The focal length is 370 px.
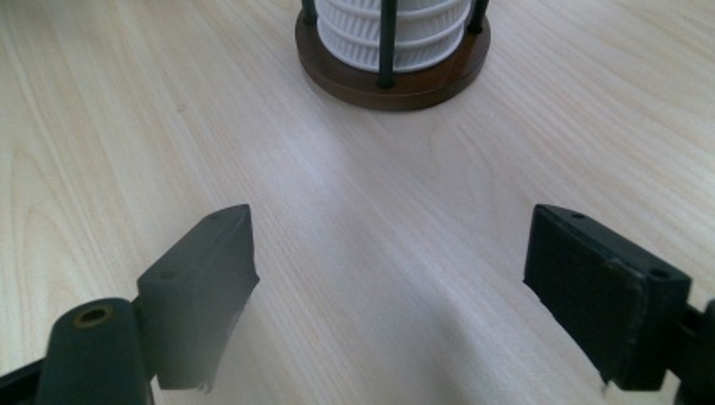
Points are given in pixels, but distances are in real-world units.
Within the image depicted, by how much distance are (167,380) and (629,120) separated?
22.0 cm

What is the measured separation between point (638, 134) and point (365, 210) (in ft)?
0.462

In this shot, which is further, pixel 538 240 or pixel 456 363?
pixel 456 363

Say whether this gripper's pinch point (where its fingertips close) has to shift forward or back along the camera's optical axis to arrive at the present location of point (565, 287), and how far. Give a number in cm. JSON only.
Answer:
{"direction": "back", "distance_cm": 2.9}

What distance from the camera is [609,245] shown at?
2.89 inches

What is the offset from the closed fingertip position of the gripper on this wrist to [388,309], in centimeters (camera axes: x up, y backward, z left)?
(-3.6, -3.3, -0.4)

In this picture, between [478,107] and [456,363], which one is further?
[478,107]

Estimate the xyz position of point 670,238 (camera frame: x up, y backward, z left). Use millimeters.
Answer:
(-16, -155, -133)

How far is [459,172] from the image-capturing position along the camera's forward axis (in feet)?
0.565

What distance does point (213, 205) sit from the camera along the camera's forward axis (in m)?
0.168

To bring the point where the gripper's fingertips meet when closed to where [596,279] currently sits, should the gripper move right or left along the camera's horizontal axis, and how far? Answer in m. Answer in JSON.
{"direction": "right", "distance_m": 0.040}

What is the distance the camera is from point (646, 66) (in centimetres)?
19.9

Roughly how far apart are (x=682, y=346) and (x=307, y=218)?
5.07 inches

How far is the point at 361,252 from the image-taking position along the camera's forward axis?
156mm

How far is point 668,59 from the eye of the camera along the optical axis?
0.201m

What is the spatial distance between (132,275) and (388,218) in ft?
0.366

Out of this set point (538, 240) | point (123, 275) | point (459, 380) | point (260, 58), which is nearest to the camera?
point (538, 240)

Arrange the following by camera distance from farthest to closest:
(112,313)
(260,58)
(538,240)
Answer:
(260,58) → (538,240) → (112,313)

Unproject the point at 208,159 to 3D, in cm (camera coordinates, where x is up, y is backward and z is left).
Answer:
(2.1, -18.0, 7.3)

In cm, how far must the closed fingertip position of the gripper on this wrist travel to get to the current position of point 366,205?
5.4

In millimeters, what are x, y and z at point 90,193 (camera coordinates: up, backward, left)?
(4, -172, 126)

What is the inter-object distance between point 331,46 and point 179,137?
9.0cm

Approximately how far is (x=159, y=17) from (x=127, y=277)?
0.554 ft

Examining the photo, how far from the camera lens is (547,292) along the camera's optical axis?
8.9cm

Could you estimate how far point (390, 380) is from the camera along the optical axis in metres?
0.134

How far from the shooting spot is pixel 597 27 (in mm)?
214

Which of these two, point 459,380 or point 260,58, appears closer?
point 459,380
